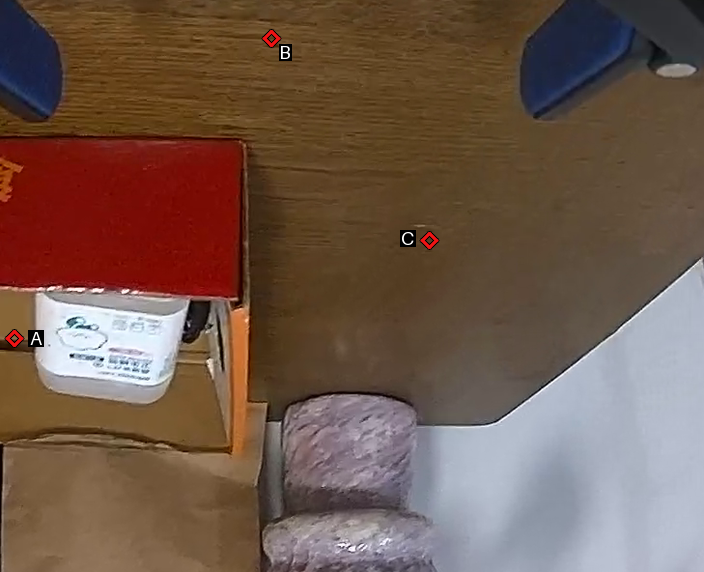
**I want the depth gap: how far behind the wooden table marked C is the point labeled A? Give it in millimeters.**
About 92 mm.

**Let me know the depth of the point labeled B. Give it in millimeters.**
About 234 mm.

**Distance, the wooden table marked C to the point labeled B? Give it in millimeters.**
About 155 mm.

